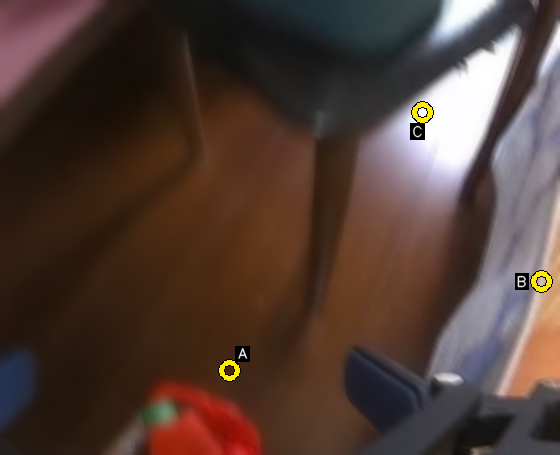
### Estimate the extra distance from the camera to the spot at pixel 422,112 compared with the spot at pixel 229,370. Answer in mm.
231 millimeters.

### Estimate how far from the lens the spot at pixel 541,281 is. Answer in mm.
333 millimeters.

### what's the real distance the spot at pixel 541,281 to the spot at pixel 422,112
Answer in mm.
663 millimeters.

